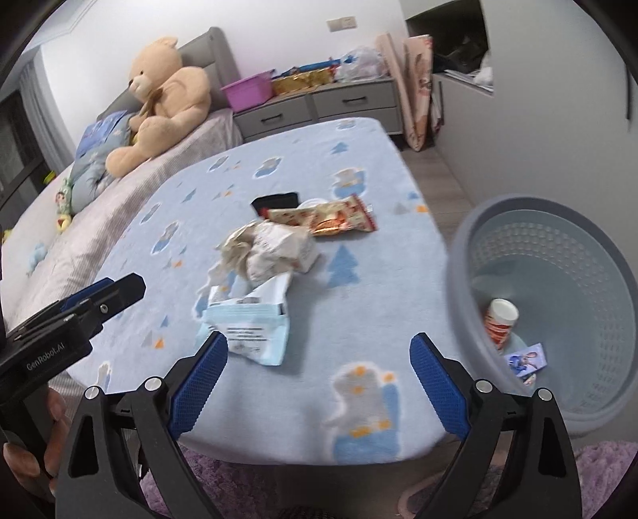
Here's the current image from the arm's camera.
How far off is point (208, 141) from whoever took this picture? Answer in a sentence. The depth is 977 mm.
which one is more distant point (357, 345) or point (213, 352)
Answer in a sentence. Point (357, 345) is deeper.
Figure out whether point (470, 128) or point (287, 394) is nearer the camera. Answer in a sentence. Point (287, 394) is nearer the lens.
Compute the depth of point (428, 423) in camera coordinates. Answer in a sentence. It's about 129 mm away.
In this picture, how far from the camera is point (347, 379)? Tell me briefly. 167 mm or so.
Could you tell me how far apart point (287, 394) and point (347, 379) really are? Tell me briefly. Looks like 48 mm.
